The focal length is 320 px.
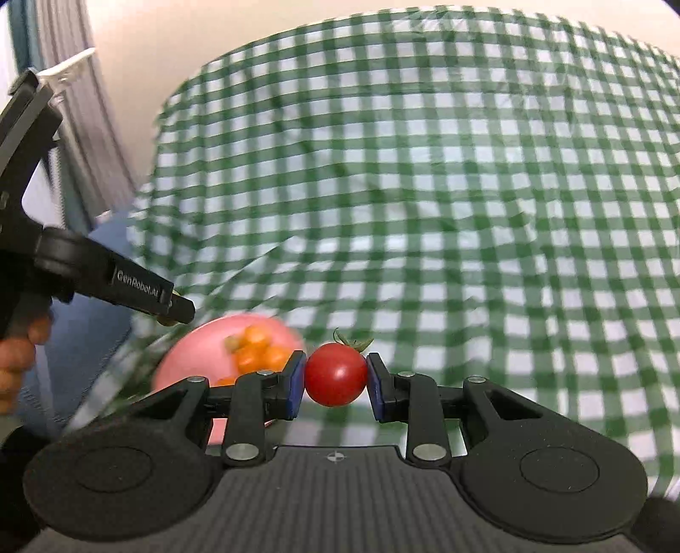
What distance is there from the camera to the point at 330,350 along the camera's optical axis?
0.133m

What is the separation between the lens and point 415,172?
534 mm

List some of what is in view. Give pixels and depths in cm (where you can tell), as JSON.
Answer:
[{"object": "red cherry tomato", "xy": [336, 374], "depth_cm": 12.5}, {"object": "pink plate", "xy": [191, 357], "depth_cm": 39.9}, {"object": "curtain", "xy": [72, 128]}]

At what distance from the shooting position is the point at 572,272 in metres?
0.382

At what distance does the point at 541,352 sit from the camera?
0.314 meters

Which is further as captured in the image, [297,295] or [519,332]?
[297,295]

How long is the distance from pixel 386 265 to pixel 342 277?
72mm

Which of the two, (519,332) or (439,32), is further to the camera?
(439,32)

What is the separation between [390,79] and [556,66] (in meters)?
0.368

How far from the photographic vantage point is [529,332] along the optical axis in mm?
345

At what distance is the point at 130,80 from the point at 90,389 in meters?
0.974

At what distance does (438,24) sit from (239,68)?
0.440m

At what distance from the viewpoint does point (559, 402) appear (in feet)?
0.837

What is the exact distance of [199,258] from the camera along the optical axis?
577 millimetres

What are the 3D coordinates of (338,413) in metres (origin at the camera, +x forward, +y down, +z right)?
(0.316, 0.136, 0.001)

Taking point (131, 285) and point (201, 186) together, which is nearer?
point (131, 285)

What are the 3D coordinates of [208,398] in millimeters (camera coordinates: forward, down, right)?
(87, 35, -39)

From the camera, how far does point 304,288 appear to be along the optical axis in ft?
1.629
